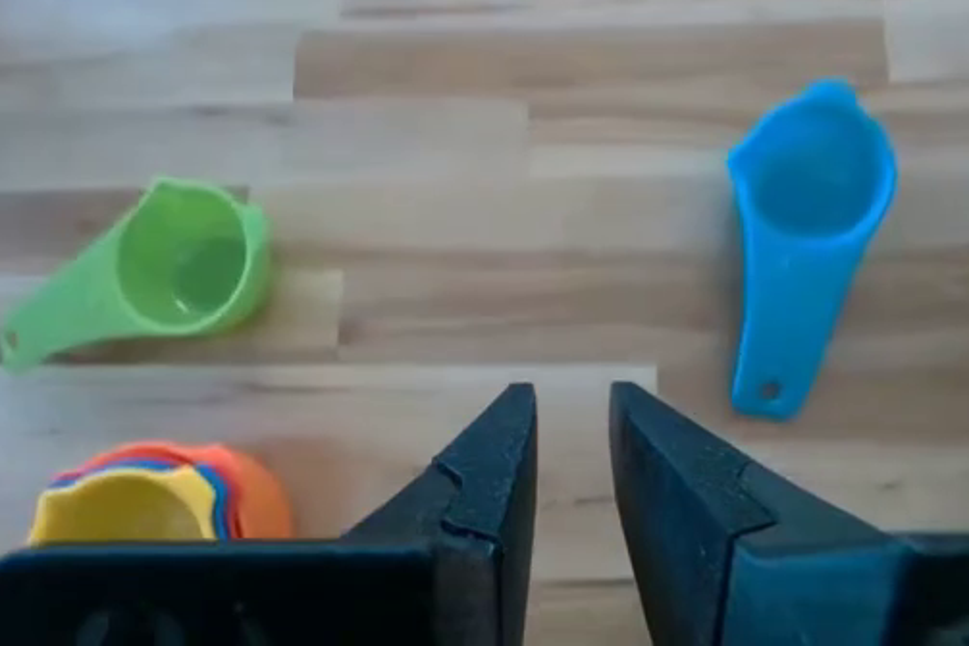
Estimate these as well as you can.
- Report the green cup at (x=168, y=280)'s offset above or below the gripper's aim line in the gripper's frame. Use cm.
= 3.8 down
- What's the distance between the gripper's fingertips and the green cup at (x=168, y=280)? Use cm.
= 25.3
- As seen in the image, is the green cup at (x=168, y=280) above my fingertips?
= yes
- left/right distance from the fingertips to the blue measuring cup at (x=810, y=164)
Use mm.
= 112 right
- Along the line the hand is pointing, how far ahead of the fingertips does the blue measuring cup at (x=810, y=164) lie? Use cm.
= 17.2
